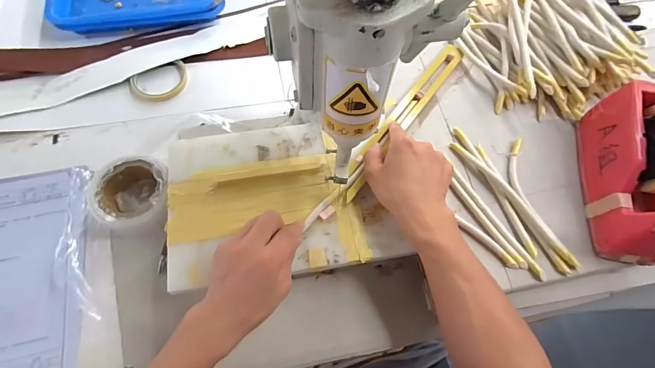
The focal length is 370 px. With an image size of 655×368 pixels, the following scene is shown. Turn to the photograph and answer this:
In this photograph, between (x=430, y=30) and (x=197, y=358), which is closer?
(x=430, y=30)

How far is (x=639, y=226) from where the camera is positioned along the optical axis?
39.5 cm

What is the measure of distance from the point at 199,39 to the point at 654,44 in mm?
783

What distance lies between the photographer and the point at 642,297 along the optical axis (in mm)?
958

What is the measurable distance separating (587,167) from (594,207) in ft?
0.193

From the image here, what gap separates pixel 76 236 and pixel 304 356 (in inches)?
13.18

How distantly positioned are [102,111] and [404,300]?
1.726 ft

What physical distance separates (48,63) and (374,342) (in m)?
0.644

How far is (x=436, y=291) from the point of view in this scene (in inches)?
15.56

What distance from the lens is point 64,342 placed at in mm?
432

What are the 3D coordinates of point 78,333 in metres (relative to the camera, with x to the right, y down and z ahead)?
(-0.298, 0.179, 0.440)

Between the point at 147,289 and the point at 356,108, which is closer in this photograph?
the point at 356,108

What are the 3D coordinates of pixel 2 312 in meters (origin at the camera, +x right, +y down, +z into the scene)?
(-0.393, 0.156, 0.444)

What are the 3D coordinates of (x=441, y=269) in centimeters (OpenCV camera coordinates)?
(12.0, 9.0, 38.8)

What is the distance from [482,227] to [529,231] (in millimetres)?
54

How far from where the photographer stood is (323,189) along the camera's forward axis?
1.532 feet

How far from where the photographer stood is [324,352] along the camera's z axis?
1.463 feet

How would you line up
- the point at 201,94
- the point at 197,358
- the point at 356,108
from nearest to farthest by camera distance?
1. the point at 356,108
2. the point at 197,358
3. the point at 201,94

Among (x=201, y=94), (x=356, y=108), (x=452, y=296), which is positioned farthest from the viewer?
(x=201, y=94)

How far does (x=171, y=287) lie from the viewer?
41.2 centimetres

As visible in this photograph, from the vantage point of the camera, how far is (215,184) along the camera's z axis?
46.3cm

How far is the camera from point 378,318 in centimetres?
46.2
